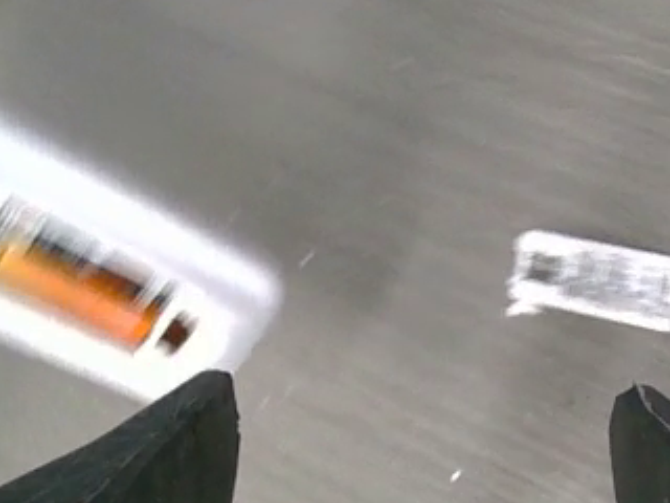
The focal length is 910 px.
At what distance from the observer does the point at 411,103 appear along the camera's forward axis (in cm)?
32.5

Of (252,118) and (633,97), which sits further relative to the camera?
(252,118)

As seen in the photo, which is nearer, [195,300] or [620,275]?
[195,300]

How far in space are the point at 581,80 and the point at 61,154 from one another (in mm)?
212

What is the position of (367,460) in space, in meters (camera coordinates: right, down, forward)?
(0.012, 0.075, 0.324)

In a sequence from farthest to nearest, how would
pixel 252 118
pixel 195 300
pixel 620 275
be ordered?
pixel 252 118
pixel 620 275
pixel 195 300

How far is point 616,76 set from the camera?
29.6 cm

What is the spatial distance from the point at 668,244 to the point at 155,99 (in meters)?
0.204

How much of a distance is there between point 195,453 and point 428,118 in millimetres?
220

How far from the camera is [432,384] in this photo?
0.316 meters

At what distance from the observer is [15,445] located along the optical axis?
38.8cm

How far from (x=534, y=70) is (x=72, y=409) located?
226 mm

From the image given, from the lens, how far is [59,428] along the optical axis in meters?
0.380

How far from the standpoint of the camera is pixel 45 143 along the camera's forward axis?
1.279 feet

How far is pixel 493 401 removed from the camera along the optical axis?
1.005ft

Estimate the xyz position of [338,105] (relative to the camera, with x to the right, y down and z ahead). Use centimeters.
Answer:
(0.2, -5.3, 33.6)

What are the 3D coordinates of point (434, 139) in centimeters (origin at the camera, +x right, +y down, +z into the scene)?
(3.6, -3.9, 32.1)

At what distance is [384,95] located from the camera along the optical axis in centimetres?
32.9

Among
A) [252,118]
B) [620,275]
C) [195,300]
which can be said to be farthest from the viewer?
[252,118]

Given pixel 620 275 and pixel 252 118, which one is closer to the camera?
pixel 620 275

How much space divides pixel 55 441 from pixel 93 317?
17.2 centimetres

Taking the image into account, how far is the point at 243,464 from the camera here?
0.345 metres

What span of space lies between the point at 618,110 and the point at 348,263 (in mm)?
109
